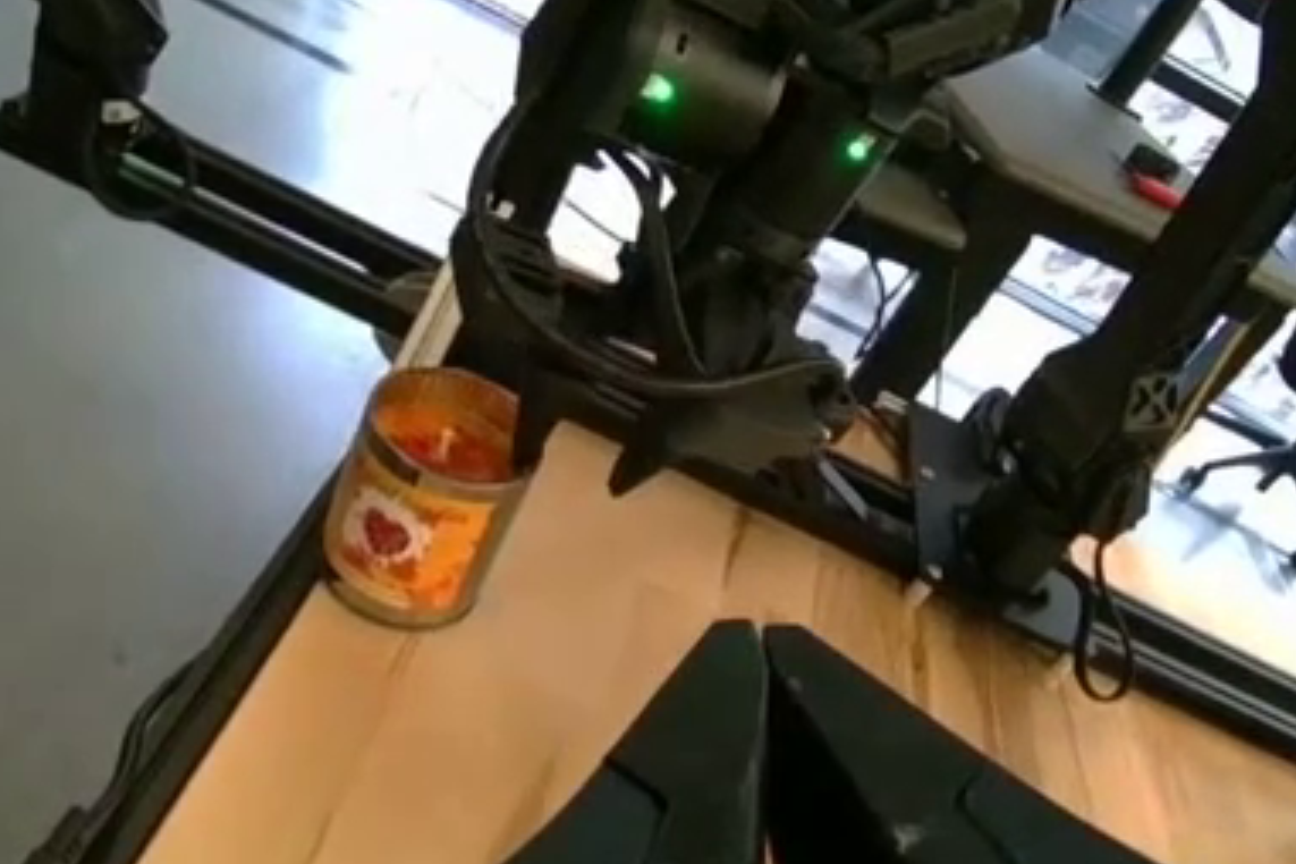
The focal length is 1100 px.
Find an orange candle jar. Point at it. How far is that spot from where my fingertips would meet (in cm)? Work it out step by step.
Where the fingertips would meet: pixel (778, 658), depth ≈ 10.9 cm
Orange candle jar: pixel (423, 498), depth ≈ 44.0 cm
Forward = object depth - fingertip depth = 44.0 - 10.9 = 33.1 cm
Right of the fingertips ≈ -11.0 cm
Down from the fingertips ≈ -0.8 cm
Straight-line distance = √(forward² + right² + down²) = √(33.1² + (-11.0)² + (-0.8)²) = 34.9 cm
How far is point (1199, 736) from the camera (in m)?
0.69
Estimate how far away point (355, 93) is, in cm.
271.2
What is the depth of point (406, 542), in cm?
45.2
